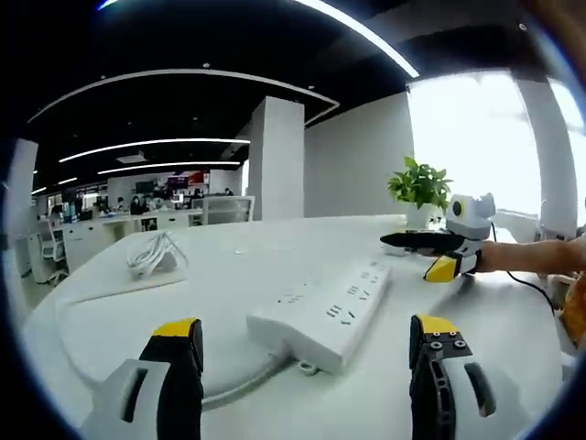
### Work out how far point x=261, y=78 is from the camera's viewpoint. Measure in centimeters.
207.0cm.

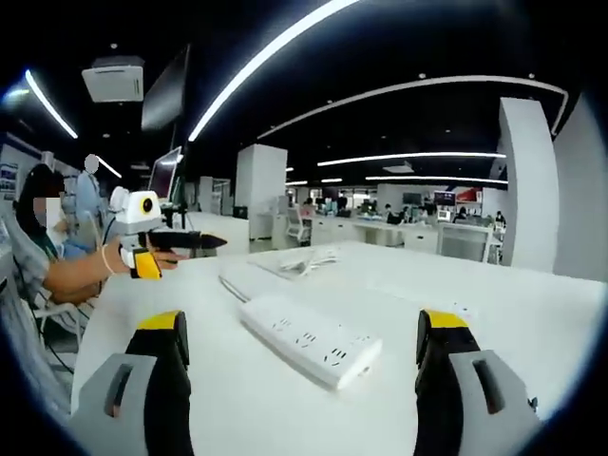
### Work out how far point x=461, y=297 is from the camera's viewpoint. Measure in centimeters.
34.9cm.

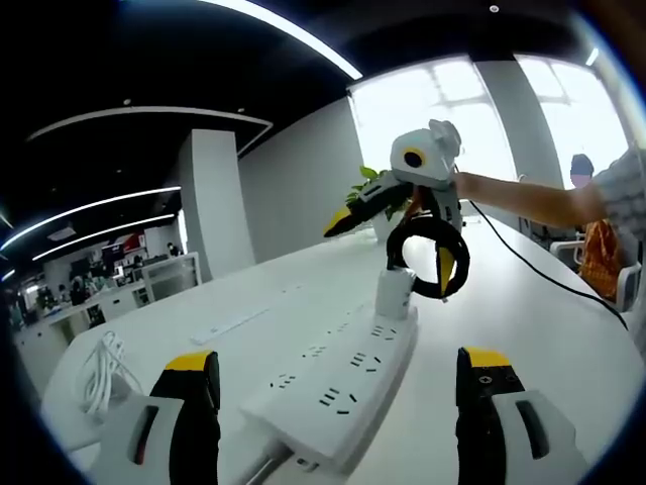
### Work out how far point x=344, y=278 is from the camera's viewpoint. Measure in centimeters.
52.1cm.

